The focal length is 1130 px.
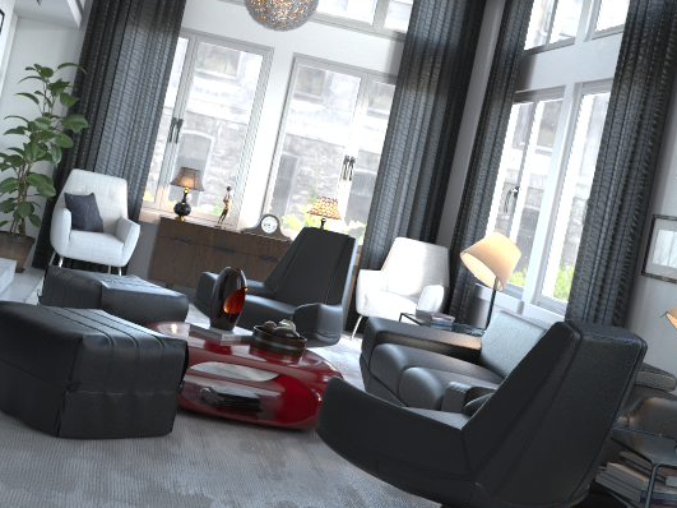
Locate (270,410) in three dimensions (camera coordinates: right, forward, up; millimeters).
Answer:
(-312, 5228, -708)

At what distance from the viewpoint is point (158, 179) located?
884 cm

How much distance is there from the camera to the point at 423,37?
9.01 meters

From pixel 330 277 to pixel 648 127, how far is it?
1.97m

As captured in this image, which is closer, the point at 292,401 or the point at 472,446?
the point at 472,446

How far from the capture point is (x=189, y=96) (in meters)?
8.82

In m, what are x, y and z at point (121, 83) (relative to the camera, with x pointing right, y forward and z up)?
(-1.68, 8.61, 1.32)

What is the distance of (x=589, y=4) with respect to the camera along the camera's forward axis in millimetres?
7497

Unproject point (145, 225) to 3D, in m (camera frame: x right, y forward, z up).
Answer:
(-1.52, 8.84, 0.22)

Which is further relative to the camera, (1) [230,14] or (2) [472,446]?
(1) [230,14]

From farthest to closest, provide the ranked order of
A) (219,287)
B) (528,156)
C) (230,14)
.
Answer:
(230,14), (528,156), (219,287)

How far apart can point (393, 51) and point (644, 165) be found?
11.1 feet

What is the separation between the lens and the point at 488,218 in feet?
27.7

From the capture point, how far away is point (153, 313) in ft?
18.6

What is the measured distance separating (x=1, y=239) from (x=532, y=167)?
3.84m

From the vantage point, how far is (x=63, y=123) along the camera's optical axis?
785cm

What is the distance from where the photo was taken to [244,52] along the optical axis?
29.2 ft

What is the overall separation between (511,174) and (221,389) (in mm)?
4035

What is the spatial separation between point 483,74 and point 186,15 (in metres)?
2.46

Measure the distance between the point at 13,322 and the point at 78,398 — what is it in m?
0.43

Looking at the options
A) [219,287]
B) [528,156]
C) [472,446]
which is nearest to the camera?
[472,446]

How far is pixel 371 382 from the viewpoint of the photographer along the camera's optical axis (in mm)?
5911
